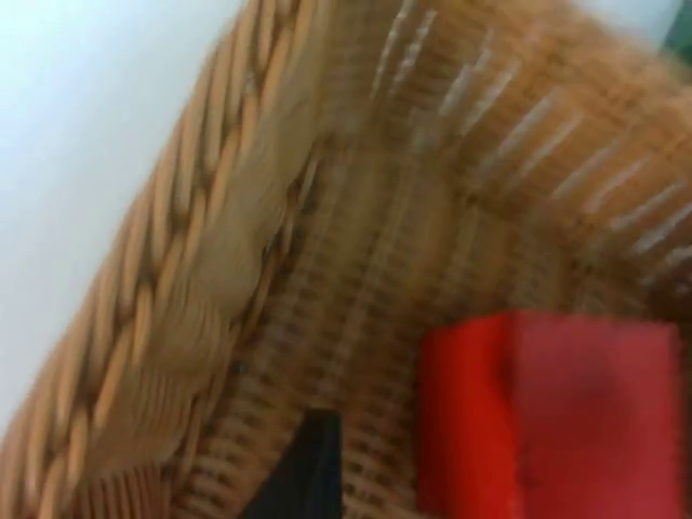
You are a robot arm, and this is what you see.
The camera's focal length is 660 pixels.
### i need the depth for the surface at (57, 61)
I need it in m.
about 0.193 meters

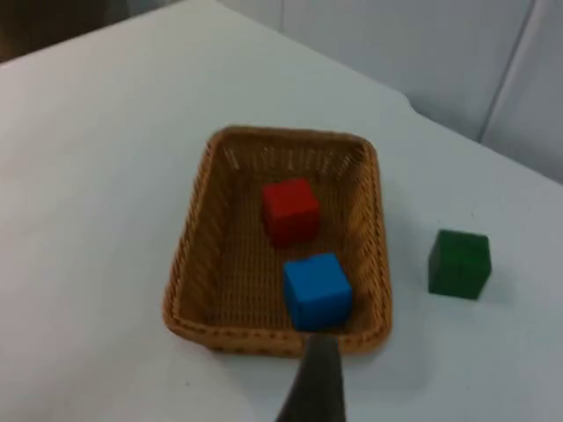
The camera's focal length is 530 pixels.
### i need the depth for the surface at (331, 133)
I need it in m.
about 0.630 meters

